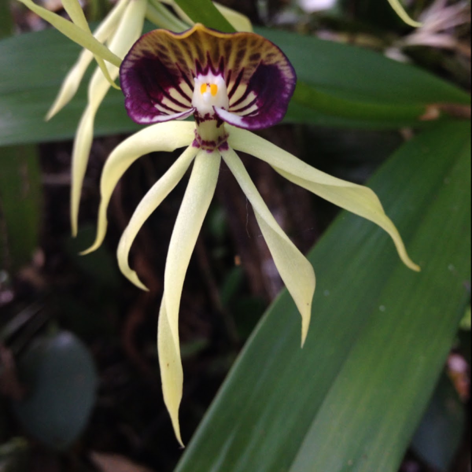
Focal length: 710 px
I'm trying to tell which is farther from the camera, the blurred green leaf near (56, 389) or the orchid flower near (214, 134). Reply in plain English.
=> My answer is the blurred green leaf.
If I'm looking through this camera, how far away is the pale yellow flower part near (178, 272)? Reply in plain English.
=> Looks like 9.9 centimeters.
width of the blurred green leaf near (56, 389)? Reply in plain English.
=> My estimate is 1.8 centimeters.
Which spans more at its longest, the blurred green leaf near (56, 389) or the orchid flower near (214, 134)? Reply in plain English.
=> Larger one: the orchid flower.
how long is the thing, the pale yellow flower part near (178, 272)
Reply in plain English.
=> I'd put the pale yellow flower part near (178, 272) at 4.1 centimeters.
